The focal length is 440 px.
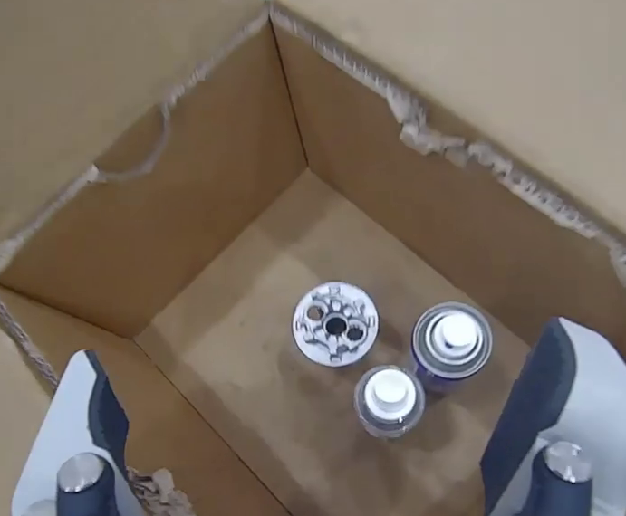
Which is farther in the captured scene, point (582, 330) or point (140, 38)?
point (140, 38)

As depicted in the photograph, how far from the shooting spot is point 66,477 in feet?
0.245

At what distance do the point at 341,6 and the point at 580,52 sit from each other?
0.426ft

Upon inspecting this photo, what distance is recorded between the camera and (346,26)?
0.255 m

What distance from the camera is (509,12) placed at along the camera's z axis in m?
0.225

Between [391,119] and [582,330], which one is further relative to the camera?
[391,119]

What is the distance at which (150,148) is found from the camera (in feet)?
0.912

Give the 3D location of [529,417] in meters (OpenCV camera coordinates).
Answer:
(0.042, 0.032, 0.080)

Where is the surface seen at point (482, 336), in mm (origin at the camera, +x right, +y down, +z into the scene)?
(91, 45, 230)

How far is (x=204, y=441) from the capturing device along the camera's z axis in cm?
29.8

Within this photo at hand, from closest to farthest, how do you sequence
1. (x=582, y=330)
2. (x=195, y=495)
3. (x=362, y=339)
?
(x=582, y=330)
(x=195, y=495)
(x=362, y=339)

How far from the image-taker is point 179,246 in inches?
13.76

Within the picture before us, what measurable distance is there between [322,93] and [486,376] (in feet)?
0.766

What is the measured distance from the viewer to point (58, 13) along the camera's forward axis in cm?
21.9

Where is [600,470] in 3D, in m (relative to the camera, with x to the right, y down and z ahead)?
(0.050, 0.037, 0.069)

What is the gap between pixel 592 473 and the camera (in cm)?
6.9

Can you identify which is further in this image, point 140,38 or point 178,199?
point 178,199

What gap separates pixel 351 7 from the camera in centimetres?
25.7

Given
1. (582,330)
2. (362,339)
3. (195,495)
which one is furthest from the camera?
(362,339)

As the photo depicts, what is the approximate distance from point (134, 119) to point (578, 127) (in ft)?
0.768

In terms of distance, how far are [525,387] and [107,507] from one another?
83mm

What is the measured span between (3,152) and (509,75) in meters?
0.255

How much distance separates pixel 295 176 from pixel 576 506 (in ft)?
1.204
